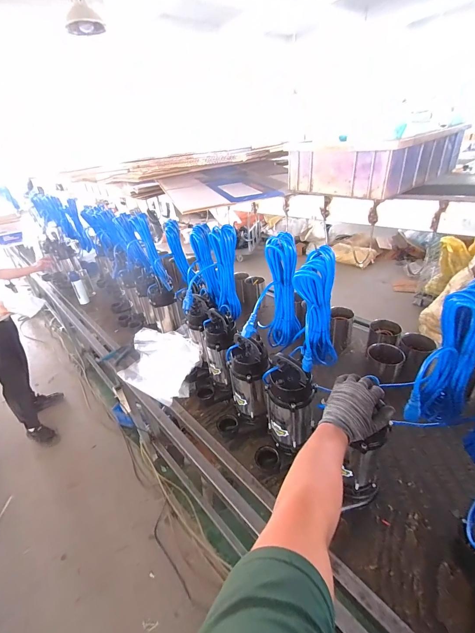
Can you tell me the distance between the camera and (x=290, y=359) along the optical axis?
758 mm

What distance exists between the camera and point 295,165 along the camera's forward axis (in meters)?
0.620

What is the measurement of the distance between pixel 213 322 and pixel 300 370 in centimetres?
42.3

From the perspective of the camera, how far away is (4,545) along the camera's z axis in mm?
1499

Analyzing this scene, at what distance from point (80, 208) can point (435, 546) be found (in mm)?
2446

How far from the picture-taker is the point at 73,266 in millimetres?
2168

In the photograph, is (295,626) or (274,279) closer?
(295,626)

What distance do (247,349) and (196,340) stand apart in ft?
1.114

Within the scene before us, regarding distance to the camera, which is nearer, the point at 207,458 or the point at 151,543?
the point at 207,458

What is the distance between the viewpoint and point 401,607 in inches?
24.66

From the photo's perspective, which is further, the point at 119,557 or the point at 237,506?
the point at 119,557

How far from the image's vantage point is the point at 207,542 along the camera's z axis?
4.700 feet

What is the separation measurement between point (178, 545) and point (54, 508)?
79.8 centimetres

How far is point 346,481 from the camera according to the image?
73.3 centimetres

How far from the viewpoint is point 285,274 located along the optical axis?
75.7cm

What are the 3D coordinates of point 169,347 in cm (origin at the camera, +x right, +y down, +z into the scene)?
(-31.2, 13.9, 128.7)

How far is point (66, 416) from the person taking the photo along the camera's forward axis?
7.367ft

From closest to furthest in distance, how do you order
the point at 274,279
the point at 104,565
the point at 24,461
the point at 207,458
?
the point at 274,279 < the point at 207,458 < the point at 104,565 < the point at 24,461

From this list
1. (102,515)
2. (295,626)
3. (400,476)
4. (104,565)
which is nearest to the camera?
(295,626)

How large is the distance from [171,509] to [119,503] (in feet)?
1.109

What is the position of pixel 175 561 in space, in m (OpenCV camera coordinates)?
(-0.300, 1.181, 1.385)

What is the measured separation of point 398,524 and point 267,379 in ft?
1.633

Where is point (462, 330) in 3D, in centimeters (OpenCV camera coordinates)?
(39.0, 2.3, 49.7)
